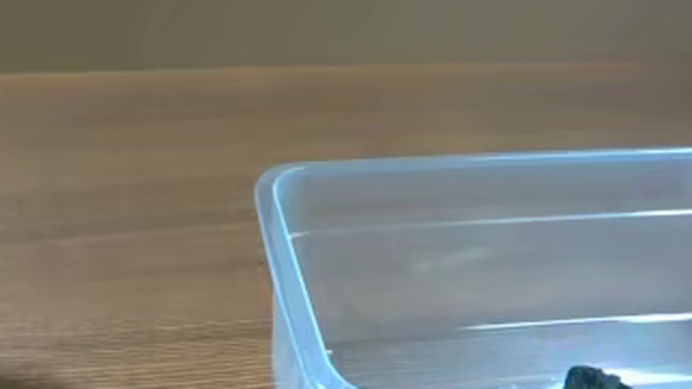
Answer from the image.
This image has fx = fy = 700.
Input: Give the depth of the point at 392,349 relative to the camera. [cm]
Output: approx. 35.0 cm
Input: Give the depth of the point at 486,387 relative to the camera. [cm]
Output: approx. 33.8 cm
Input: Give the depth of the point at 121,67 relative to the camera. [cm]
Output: approx. 58.0 cm
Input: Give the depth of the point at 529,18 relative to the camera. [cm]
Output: approx. 67.0 cm
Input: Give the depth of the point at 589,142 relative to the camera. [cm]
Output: approx. 55.8 cm
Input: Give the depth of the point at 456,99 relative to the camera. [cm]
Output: approx. 59.7 cm
